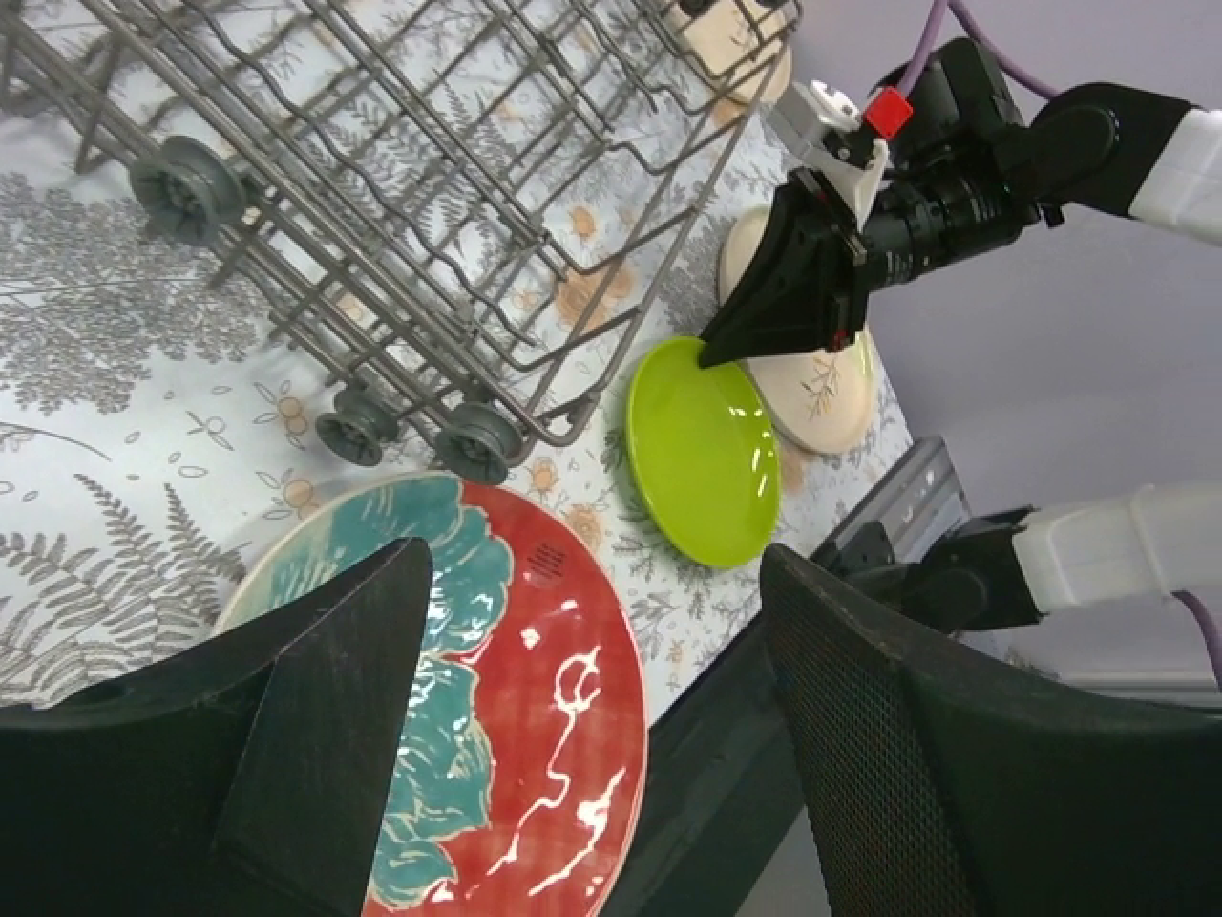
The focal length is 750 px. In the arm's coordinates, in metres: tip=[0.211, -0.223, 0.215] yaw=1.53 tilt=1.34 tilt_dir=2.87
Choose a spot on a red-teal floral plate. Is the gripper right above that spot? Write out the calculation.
Red-teal floral plate: pixel (520, 765)
Spot straight below the gripper: (236, 646)
Gap right in the image ≈ 0.129 m
Gap up in the image ≈ -0.042 m
Image right, in the arm's axes = (cos(yaw), sin(yaw)) = (cos(1.53), sin(1.53)) = (0.041, 0.999)
Image up, in the arm's axes = (-sin(yaw), cos(yaw)) = (-0.999, 0.041)
Move = gap right · image right + gap up · image up = 0.129 · (0.041, 0.999) + (-0.042) · (-0.999, 0.041) = (0.047, 0.127) m
Target = tip + move = (0.211, -0.223) + (0.047, 0.127) = (0.258, -0.096) m
Length of the move = √(0.047² + 0.127²) = 0.135 m
Lined up (within 0.02 m)? 0.135 ≥ 0.02, so no
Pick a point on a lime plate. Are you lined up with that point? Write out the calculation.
Lime plate: pixel (701, 444)
Spot straight below the gripper: (236, 646)
Gap right in the image ≈ 0.268 m
Gap up in the image ≈ 0.156 m
Image right, in the arm's axes = (cos(yaw), sin(yaw)) = (cos(1.53), sin(1.53)) = (0.041, 0.999)
Image up, in the arm's axes = (-sin(yaw), cos(yaw)) = (-0.999, 0.041)
Move = gap right · image right + gap up · image up = 0.268 · (0.041, 0.999) + 0.156 · (-0.999, 0.041) = (-0.145, 0.274) m
Target = tip + move = (0.211, -0.223) + (-0.145, 0.274) = (0.066, 0.051) m
Length of the move = √((-0.145)² + 0.274²) = 0.310 m
Lined up (within 0.02 m)? 0.310 ≥ 0.02, so no
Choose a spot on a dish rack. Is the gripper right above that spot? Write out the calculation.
Dish rack: pixel (388, 161)
Spot straight below the gripper: (236, 646)
Gap right in the image ≈ 0.028 m
Gap up in the image ≈ 0.241 m
Image right, in the arm's axes = (cos(yaw), sin(yaw)) = (cos(1.53), sin(1.53)) = (0.041, 0.999)
Image up, in the arm's axes = (-sin(yaw), cos(yaw)) = (-0.999, 0.041)
Move = gap right · image right + gap up · image up = 0.028 · (0.041, 0.999) + 0.241 · (-0.999, 0.041) = (-0.240, 0.038) m
Target = tip + move = (0.211, -0.223) + (-0.240, 0.038) = (-0.029, -0.185) m
Length of the move = √((-0.240)² + 0.038²) = 0.243 m
Lined up (within 0.02 m)? 0.243 ≥ 0.02, so no
